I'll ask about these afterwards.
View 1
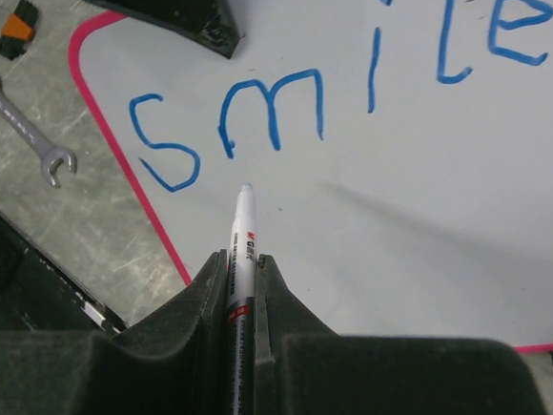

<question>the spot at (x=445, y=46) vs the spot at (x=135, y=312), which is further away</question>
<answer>the spot at (x=135, y=312)</answer>
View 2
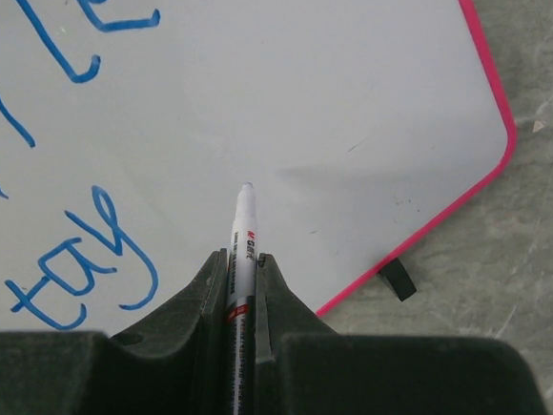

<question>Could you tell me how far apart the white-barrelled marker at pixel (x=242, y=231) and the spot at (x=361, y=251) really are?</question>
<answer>137 millimetres</answer>
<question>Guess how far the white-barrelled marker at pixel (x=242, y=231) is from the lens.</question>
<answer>150 millimetres</answer>
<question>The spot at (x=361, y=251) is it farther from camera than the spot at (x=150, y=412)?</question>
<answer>yes</answer>
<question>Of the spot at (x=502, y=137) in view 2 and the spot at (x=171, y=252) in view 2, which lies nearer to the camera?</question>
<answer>the spot at (x=171, y=252) in view 2</answer>
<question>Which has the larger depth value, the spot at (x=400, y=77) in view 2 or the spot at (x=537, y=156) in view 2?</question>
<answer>the spot at (x=537, y=156) in view 2</answer>
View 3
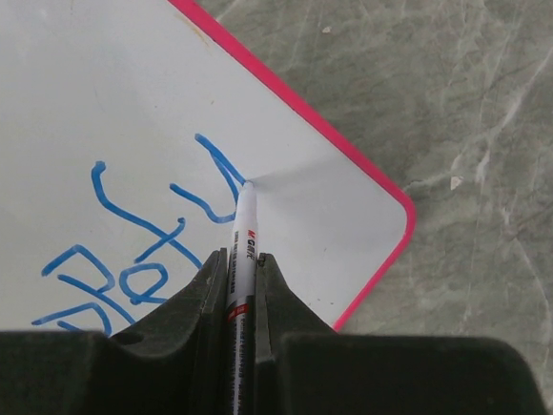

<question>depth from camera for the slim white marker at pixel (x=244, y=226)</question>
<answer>150 millimetres</answer>
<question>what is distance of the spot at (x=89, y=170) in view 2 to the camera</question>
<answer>193 millimetres</answer>
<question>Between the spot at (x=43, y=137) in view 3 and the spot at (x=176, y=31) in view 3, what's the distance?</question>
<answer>59 millimetres</answer>
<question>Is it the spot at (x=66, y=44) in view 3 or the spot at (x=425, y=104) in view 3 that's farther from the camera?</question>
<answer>the spot at (x=425, y=104) in view 3</answer>
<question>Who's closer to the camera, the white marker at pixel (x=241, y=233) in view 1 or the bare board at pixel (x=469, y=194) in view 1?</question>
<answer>the white marker</answer>
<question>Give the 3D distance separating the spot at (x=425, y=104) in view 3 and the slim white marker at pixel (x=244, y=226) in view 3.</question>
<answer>182 millimetres</answer>
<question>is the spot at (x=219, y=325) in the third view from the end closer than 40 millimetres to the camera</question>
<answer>no</answer>
